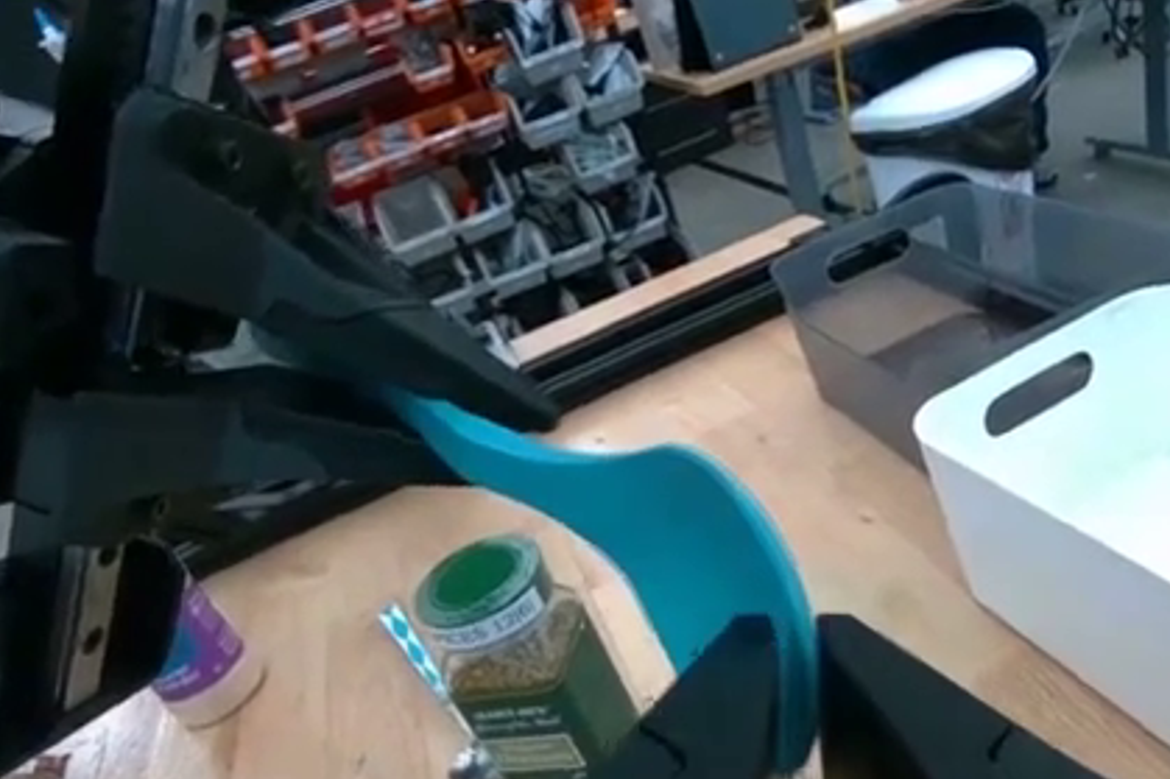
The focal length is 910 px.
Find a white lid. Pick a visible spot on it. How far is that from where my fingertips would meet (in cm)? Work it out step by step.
Where the fingertips would meet: at (790, 648), depth: about 10.9 cm
White lid: at (961, 85), depth: about 201.3 cm
Forward = object depth - fingertip depth = 201.3 - 10.9 = 190.4 cm
Right of the fingertips: about 56.9 cm
Down from the fingertips: about -93.5 cm
Straight-line distance = sqrt(forward^2 + right^2 + down^2) = sqrt(190.4^2 + 56.9^2 + (-93.5)^2) = 219.6 cm
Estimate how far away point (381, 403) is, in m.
0.163
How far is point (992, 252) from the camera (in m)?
0.551
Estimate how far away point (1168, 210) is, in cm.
258.4
